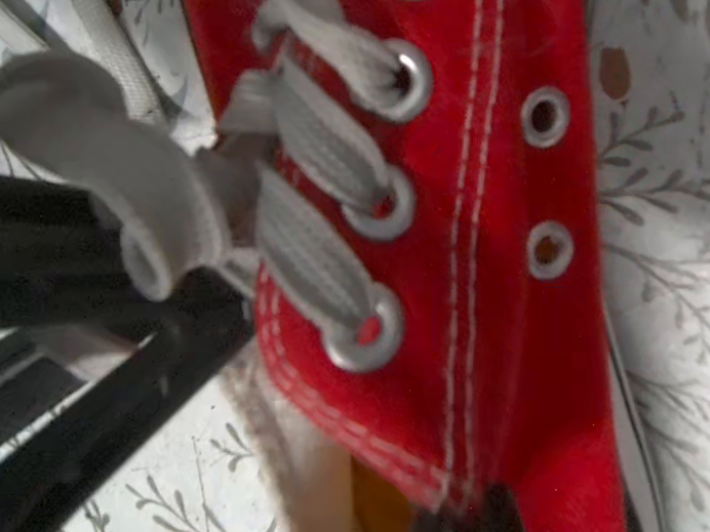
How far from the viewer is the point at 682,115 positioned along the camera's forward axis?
120mm

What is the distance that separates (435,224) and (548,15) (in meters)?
0.03

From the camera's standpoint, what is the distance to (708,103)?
0.12 meters

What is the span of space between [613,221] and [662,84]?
28 millimetres

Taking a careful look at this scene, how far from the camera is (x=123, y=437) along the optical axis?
110 millimetres

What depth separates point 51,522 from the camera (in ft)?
0.35

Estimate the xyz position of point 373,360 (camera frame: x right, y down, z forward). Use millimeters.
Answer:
(3, 10, 88)

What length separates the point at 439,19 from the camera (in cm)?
8.4

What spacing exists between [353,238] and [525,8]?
1.40 inches

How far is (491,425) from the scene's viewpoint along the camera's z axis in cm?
9.0

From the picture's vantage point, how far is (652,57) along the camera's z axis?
11.9 centimetres

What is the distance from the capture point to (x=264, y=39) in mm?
103

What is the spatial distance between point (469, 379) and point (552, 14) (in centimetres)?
4.5

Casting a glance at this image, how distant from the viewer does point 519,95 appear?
0.09 metres

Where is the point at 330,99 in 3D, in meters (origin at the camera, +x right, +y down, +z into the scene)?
(-0.003, -0.020, 0.089)

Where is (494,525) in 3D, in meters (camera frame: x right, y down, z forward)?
(0.017, 0.027, 0.085)

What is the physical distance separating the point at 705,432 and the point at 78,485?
4.41 inches
